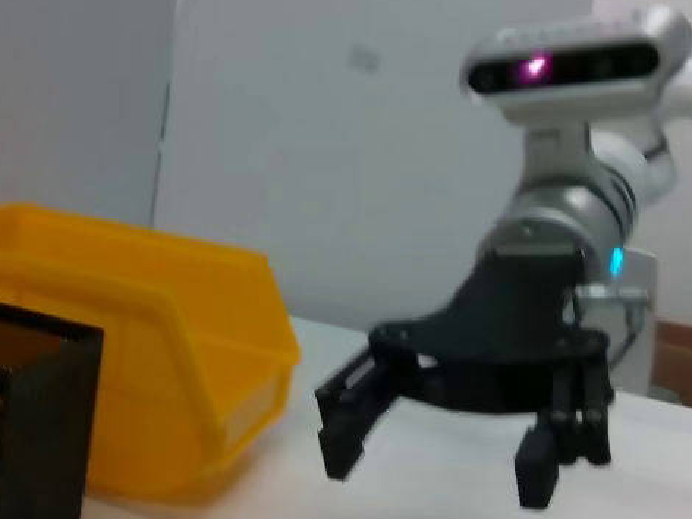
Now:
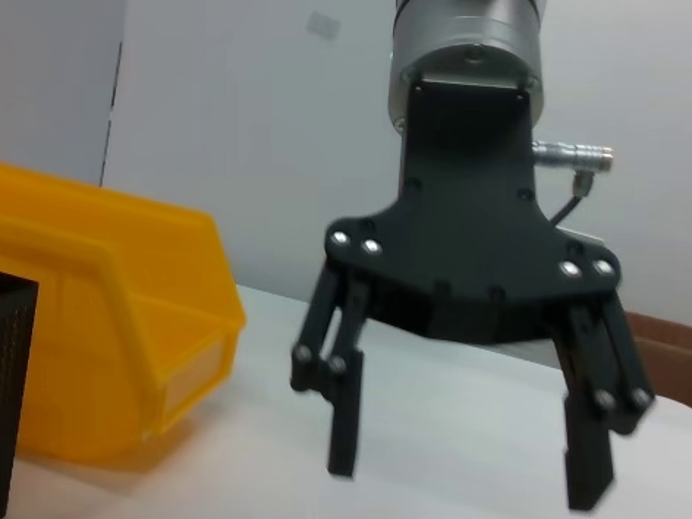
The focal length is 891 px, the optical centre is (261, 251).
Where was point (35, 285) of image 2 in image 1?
[101, 332]
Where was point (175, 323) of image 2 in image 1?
[231, 360]
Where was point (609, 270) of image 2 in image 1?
moved
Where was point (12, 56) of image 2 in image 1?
[68, 105]
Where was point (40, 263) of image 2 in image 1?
[102, 308]
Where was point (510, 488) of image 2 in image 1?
[570, 518]
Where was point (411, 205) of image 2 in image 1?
moved
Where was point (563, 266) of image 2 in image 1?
moved
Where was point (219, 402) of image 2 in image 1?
[276, 436]
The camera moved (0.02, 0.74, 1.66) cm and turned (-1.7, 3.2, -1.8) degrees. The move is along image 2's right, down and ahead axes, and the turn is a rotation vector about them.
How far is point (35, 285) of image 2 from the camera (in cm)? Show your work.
Match in image 1: (101, 332)
Lens distortion: small
Corrected for the turn = (101, 332) rotated by (1.7, -3.2, 1.8) degrees = (47, 300)
Shift in y = 300 − 285 = 15 px
Pixels from centre = 300 − 251 = 49 px
Depth = (focal length × move down − pixels from centre × move ahead) ÷ shift = (891 × 0.74 − 49 × 1.66) ÷ 15 = (659.34 − 81.34) ÷ 15 = 578 ÷ 15 = 38.5 cm
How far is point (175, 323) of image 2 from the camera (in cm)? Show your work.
Match in image 1: (231, 360)
Lens distortion: small
Corrected for the turn = (231, 360) rotated by (1.7, -3.2, 1.8) degrees = (178, 332)
Shift in y = 332 − 323 = 9 px, too small to triangulate
Estimated depth ≈ 55.7 cm
